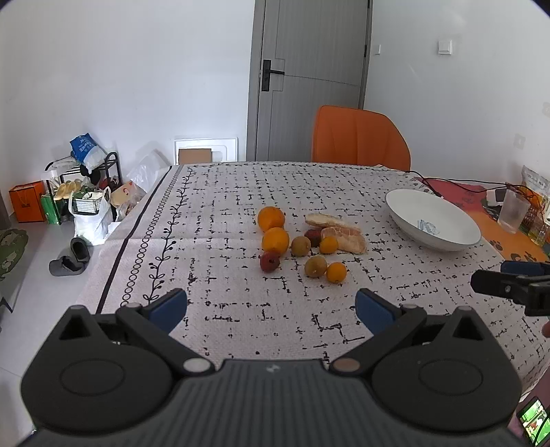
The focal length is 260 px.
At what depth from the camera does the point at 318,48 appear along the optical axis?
4.864ft

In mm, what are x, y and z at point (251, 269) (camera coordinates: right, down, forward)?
(-26, 49, 310)

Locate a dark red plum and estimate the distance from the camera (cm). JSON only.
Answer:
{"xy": [269, 261], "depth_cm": 30.2}

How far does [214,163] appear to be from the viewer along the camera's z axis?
0.641 m

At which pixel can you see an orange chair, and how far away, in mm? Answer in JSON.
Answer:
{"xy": [359, 139], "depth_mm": 965}

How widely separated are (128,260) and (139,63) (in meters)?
1.750

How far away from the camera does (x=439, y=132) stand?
105.0cm

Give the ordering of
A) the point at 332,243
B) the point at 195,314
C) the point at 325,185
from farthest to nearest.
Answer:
the point at 325,185
the point at 332,243
the point at 195,314

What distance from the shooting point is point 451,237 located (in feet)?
1.318

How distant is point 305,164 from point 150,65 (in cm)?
151.5

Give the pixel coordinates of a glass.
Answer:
[514,214]

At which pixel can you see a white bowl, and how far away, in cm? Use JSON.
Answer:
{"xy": [406, 206], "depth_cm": 46.7}

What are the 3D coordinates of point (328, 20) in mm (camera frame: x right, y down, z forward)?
(407, -1515, 1363)

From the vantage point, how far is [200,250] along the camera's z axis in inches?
13.10

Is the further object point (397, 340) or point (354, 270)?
point (354, 270)

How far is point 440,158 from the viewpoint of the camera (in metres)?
1.075

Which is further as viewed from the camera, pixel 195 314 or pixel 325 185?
pixel 325 185

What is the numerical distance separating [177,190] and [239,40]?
1503mm

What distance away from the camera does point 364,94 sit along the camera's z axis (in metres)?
1.706

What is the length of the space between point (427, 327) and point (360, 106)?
2.058 m

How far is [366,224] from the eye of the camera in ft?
1.399
